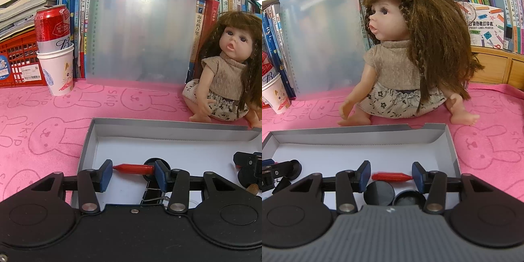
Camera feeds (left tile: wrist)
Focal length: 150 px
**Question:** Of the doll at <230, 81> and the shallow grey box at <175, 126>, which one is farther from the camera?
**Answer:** doll

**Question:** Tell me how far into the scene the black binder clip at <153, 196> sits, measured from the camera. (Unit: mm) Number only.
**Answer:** 144

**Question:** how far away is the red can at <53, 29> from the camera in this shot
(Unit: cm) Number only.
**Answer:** 18.2

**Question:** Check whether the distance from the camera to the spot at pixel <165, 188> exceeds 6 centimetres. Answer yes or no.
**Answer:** Yes.

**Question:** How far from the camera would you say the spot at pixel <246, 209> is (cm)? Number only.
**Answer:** 4.6

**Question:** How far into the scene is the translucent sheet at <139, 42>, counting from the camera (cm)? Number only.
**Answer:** 28.2

